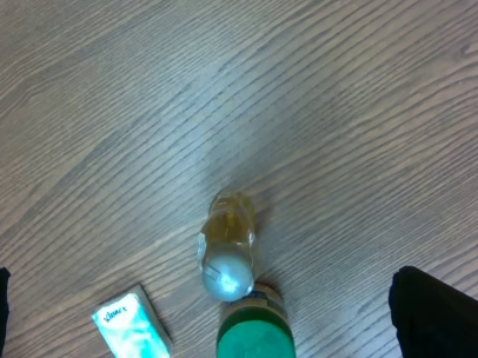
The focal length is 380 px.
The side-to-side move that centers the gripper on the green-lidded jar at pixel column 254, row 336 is 36 mm right.
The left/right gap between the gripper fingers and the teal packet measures 83 mm left.
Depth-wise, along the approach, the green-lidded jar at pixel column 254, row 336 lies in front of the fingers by 144 mm.
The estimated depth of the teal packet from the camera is 377 mm.
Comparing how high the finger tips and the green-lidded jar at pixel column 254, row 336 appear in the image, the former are higher.
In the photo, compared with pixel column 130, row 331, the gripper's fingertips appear higher.
